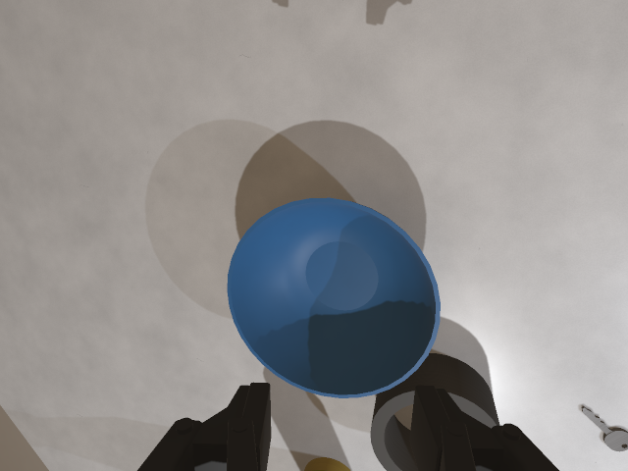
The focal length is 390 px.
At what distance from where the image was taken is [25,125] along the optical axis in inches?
14.51

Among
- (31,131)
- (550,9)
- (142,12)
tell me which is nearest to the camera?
(550,9)

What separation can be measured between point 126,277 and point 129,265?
1.4 cm

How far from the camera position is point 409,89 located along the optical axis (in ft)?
0.895

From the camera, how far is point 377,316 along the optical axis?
1.046 ft

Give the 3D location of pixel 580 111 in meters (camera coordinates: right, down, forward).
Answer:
(0.172, -0.080, 0.250)

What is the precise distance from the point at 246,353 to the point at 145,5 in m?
0.312

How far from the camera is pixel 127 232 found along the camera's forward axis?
372 mm

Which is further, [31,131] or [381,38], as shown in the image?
[31,131]

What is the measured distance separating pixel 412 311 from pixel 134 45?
308mm

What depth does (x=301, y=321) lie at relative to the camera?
0.332m

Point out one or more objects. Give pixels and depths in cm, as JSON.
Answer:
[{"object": "key", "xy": [609, 435], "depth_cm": 30.1}, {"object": "bowl", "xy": [334, 297], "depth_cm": 32.9}]

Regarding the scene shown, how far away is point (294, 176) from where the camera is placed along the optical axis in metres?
0.313

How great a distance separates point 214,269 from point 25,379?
0.322 meters

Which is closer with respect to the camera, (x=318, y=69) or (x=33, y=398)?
(x=318, y=69)

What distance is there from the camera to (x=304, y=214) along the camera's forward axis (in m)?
0.290

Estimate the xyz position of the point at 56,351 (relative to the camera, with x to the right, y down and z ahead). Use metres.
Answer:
(-0.297, 0.134, 0.446)

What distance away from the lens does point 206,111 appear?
31.7 cm
